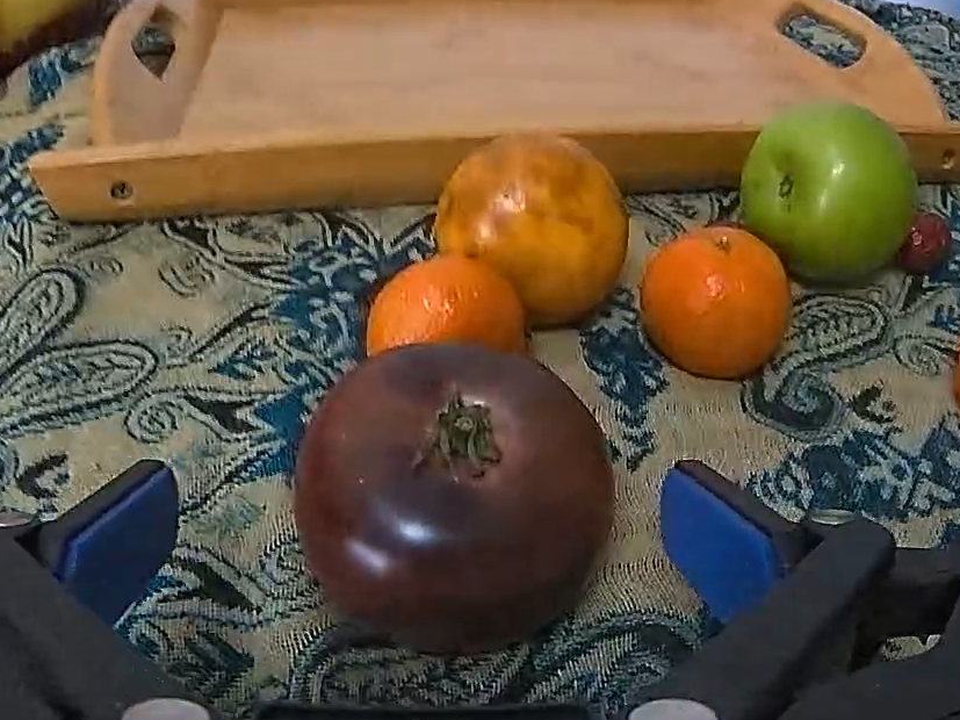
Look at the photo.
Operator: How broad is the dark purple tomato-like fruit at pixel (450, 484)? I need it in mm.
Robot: Looks like 62 millimetres.
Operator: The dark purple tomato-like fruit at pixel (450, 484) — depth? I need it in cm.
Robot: I'd estimate 15.5 centimetres.
